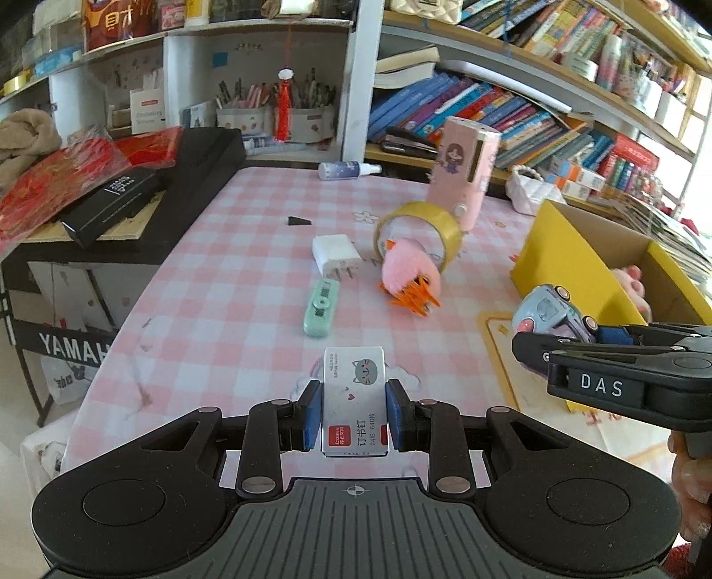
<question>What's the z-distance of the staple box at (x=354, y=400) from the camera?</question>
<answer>142 mm</answer>
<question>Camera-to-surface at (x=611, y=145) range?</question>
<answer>603 mm</answer>
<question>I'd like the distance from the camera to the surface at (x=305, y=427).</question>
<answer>99 mm</answer>
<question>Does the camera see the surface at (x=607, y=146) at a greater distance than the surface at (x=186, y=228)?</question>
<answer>yes</answer>
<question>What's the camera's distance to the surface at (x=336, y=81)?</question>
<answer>703 mm</answer>
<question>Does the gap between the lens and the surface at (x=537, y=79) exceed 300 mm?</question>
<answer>yes</answer>
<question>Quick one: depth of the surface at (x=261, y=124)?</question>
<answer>681 mm</answer>
